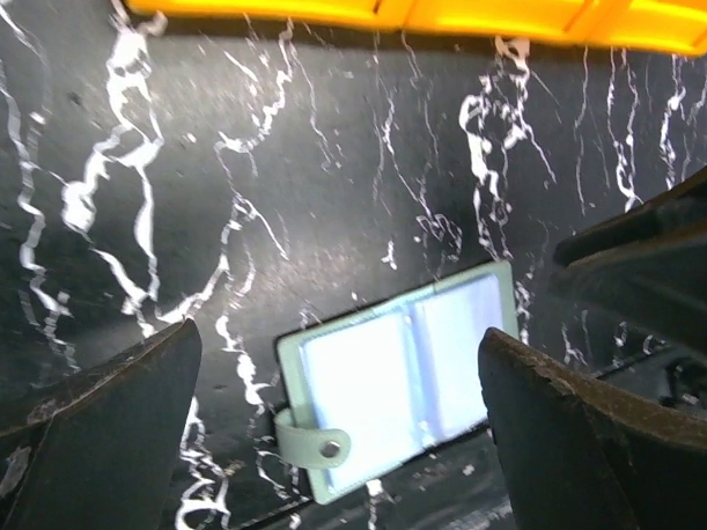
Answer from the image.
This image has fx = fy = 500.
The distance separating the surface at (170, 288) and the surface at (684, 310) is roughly 23.6 cm.
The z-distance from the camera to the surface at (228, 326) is 25.1 cm.
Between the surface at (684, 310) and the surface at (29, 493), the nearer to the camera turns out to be the surface at (29, 493).
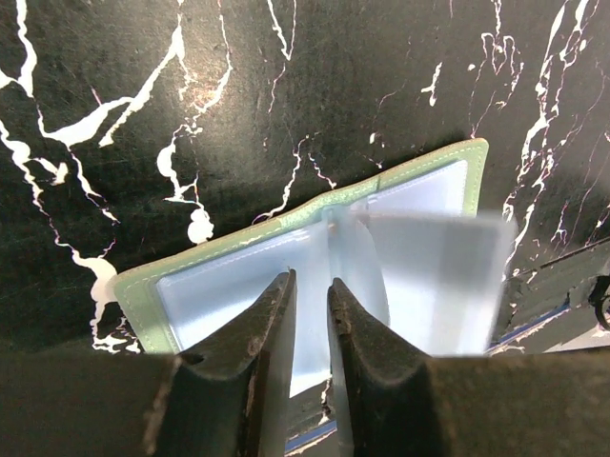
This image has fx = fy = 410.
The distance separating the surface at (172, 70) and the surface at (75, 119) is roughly 2.7 cm.
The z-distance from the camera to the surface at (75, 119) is 10.5 cm.
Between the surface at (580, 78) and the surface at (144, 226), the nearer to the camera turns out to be the surface at (144, 226).
